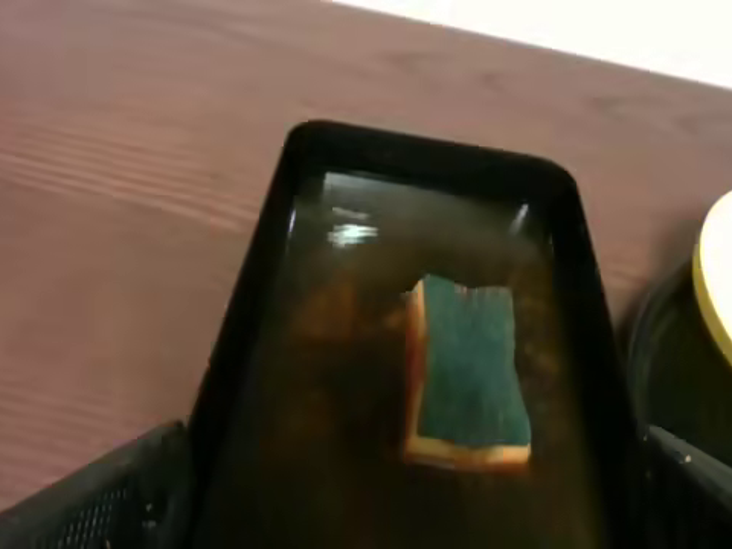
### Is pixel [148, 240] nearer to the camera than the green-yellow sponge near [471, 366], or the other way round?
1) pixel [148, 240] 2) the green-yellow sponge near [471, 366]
2) the green-yellow sponge near [471, 366]

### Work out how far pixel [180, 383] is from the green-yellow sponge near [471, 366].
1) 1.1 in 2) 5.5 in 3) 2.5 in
2) 5.5 in

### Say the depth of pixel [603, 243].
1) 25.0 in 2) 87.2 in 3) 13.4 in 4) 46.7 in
3) 13.4 in

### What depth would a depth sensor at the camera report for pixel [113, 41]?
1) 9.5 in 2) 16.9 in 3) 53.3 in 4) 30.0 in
2) 16.9 in

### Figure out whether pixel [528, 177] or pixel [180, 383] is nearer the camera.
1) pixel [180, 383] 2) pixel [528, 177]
1) pixel [180, 383]

